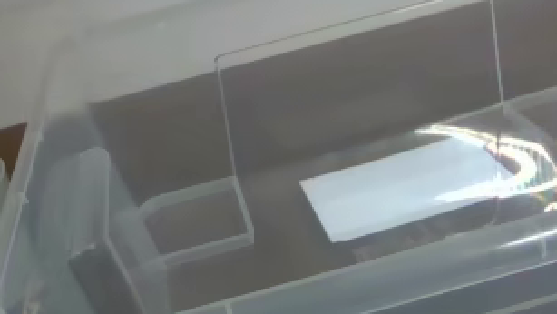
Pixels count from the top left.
A string stretched from the surface at column 329, row 225 to the surface at column 298, row 178 would measure 6 centimeters.
The picture puts the surface at column 443, row 222 at a depth of 35 centimeters.
Of the two, the surface at column 11, row 88 and the surface at column 329, row 225, the one nearest the camera is the surface at column 329, row 225.
A string stretched from the surface at column 400, row 175 to the surface at column 35, row 69 would measure 38 centimeters.
The surface at column 298, row 178 sits 41 centimeters from the camera.
The estimated distance from the surface at column 443, row 222 to the surface at column 11, row 88 is 44 centimeters.
